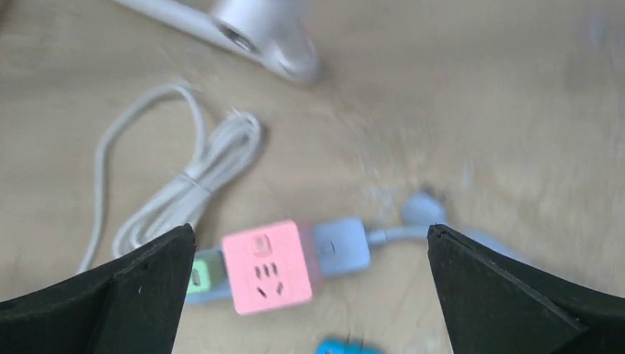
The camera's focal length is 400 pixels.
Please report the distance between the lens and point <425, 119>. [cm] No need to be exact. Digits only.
37
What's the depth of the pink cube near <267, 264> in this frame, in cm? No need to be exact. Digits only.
28
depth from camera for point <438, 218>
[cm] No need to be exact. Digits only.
33
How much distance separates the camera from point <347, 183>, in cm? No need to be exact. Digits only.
37
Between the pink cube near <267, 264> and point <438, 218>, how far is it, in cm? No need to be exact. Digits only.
14
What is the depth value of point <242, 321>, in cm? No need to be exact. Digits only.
37
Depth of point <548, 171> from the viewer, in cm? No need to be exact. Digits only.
35
